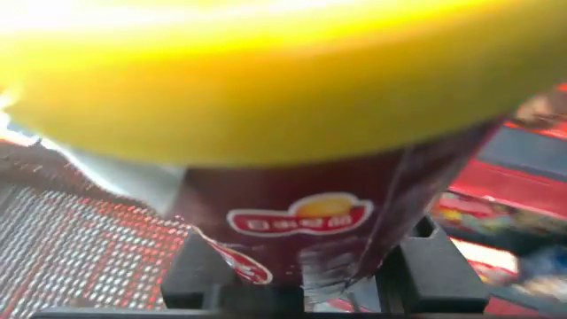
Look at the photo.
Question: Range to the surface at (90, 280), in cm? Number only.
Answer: 36.8

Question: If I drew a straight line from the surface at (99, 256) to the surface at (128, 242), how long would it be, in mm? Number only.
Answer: 39

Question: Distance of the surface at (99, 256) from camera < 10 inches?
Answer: no

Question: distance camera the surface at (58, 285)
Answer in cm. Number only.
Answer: 36.5

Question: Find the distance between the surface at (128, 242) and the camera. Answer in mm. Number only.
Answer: 395

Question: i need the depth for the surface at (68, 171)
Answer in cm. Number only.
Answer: 39.7

